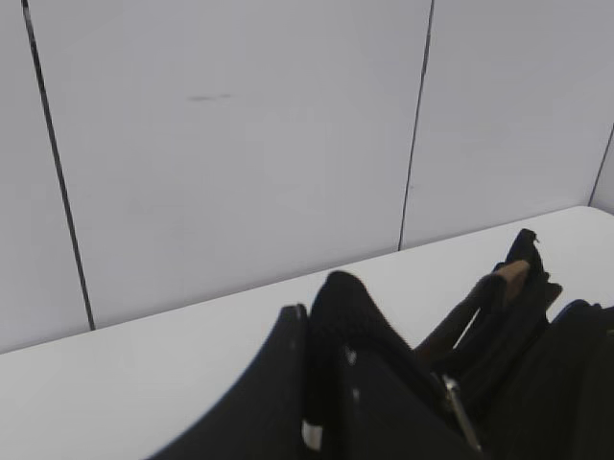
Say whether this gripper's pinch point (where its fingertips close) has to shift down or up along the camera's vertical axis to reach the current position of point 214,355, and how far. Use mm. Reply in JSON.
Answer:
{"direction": "down", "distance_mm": 87}

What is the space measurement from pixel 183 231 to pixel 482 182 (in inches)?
15.47

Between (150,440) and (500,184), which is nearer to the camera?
(150,440)

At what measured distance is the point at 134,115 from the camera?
38.4cm

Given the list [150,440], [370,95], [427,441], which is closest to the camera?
[427,441]

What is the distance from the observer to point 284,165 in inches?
18.48

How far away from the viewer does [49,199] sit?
380 millimetres

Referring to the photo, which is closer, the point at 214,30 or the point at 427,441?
the point at 427,441

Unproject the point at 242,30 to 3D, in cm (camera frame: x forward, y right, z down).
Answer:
(39.6, -5.7, -15.6)

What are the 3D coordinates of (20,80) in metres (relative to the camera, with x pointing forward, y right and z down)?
(0.337, -0.205, -0.097)

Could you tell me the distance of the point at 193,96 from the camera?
39.9 centimetres

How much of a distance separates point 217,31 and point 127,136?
11.4 cm

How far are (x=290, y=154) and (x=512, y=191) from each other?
1.182 feet

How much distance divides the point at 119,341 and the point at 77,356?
34mm

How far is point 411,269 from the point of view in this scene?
532 millimetres

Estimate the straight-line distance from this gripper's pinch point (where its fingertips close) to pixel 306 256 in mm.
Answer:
411

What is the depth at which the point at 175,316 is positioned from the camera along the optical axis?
44.9 cm

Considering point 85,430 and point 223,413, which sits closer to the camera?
point 223,413

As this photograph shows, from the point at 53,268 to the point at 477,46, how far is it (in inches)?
18.94

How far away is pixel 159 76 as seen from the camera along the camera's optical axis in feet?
1.25

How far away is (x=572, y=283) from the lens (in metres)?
0.55

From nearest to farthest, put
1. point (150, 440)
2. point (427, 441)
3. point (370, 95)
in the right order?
1. point (427, 441)
2. point (150, 440)
3. point (370, 95)

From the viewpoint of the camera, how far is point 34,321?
0.41 m

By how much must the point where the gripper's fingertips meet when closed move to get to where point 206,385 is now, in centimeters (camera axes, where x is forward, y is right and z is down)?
(25.4, -8.4, 10.2)

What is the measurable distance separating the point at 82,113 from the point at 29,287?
156mm

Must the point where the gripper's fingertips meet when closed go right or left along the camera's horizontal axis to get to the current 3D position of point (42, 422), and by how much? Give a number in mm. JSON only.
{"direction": "left", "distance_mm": 196}

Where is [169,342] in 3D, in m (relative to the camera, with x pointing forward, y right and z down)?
(0.417, -0.124, 0.112)
